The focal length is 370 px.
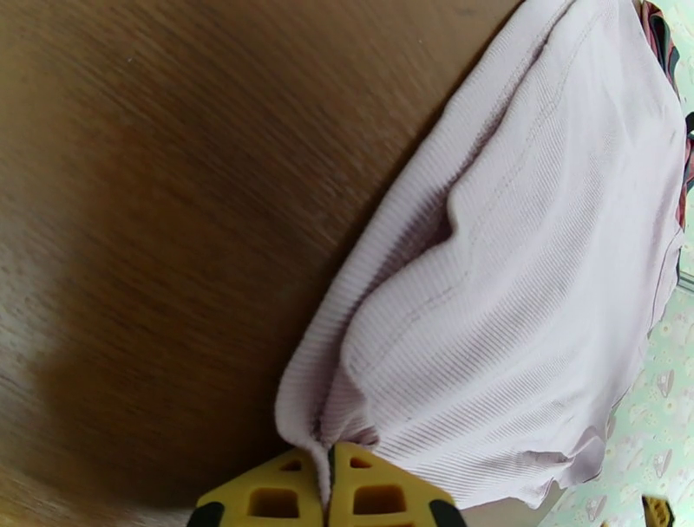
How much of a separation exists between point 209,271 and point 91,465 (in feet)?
0.184

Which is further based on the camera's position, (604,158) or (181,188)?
(604,158)

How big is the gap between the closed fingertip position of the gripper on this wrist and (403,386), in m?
0.025

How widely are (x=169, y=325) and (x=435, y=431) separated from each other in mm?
88

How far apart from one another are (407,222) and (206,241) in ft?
0.144

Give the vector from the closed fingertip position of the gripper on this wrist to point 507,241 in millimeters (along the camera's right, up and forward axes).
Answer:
(50, 58, 10)

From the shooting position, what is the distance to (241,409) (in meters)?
0.076

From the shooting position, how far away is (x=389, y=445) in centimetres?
9.8

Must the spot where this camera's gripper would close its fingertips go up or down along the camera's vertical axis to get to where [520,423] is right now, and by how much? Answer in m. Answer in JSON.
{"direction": "down", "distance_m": 0.026}

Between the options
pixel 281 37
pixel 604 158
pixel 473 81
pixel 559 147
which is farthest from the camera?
pixel 604 158

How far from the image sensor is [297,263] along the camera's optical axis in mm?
72

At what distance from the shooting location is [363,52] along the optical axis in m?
0.065

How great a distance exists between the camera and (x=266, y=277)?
0.230 feet

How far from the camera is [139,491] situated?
0.068 meters

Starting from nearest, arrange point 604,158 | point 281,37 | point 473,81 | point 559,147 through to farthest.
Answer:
point 281,37 < point 473,81 < point 559,147 < point 604,158

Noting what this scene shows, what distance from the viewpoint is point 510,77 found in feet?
0.285

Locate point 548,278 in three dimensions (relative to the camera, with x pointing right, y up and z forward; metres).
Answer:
(0.084, -0.002, 0.122)

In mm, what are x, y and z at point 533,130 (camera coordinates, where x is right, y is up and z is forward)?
(64, 46, 96)

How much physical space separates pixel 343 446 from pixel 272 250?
2.00 inches

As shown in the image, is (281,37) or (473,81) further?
(473,81)

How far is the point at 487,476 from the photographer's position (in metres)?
0.153

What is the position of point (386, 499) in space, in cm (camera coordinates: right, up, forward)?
(1.2, -5.1, 7.0)

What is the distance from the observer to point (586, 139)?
12.0 centimetres

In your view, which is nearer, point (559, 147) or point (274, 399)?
point (274, 399)

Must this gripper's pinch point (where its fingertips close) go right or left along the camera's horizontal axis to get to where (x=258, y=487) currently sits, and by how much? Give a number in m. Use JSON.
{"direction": "left", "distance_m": 0.018}

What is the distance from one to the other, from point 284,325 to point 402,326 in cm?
2.8
